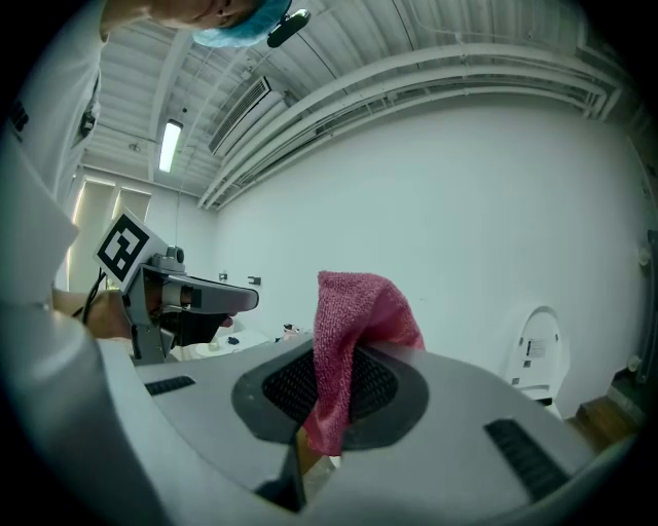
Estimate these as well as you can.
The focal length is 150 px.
Report the point-to-point distance between the spot at <357, 222> and the pink cloth at pixel <356, 320>. Give it in cm. Round it.

115

Report the point-to-point distance between the spot at <354, 226> and the spot at <273, 228>. Give it in cm. Round it.

105

Report the point-to-point distance between the spot at <354, 188> and the spot at <352, 168>. Give it in cm. Round it.

21

Report the point-to-point distance between the spot at <407, 265> and the spot at <396, 148>. Give it in cm. Round it.

94

When you look at this picture and think about how far things are from the camera, which would you say is nearer, the spot at <396, 148> or the pink cloth at pixel <356, 320>?

pink cloth at pixel <356, 320>

What's nearer the camera in this picture, the spot at <352, 168> or the spot at <273, 228>?

spot at <352, 168>

